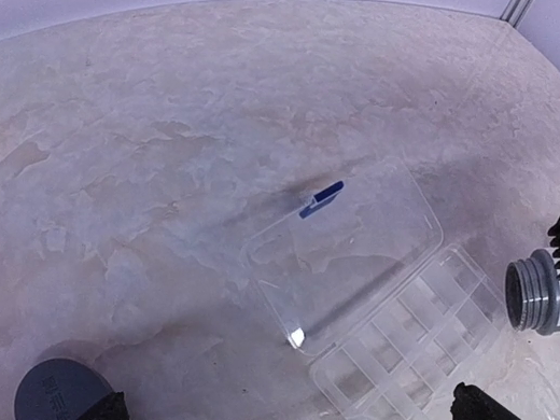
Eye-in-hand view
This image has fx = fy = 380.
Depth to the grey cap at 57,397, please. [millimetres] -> Approximately 137 mm.
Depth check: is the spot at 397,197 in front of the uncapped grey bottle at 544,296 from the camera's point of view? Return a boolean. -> false
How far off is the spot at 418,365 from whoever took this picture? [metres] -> It's 0.196 m away.
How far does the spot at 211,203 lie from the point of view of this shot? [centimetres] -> Roughly 23.4 cm from the viewpoint.
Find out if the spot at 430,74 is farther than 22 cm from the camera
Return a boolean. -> true
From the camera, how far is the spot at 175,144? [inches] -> The camera is 10.1 in from the spot at 175,144.
